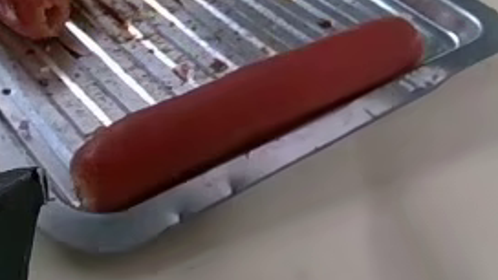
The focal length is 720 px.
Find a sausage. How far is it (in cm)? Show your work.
Position in the image: (167, 143)
Edge pixels: (229, 73), (262, 142)
Span in the image = √((262 - 229)² + (142 - 73)²) = 76 px
Real span ≈ 1.6 cm
Distance from the camera = focal length × real span / span in the image = 720 × 1.6 / 76 = 15.2 cm
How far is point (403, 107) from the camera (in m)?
0.19
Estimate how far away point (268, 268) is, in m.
0.14
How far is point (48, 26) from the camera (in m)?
0.18
